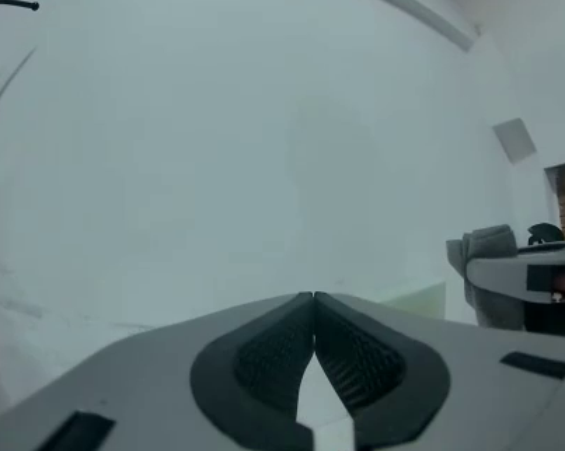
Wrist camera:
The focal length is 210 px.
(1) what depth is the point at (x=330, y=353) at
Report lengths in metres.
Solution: About 0.100 metres.
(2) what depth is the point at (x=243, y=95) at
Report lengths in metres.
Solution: About 0.391 metres.
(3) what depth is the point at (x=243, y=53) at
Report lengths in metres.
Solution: About 0.389 metres.
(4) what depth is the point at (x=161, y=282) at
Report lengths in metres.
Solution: About 0.362 metres.
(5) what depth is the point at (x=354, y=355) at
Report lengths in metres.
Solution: About 0.081 metres.
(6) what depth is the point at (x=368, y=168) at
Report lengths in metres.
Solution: About 0.455 metres.
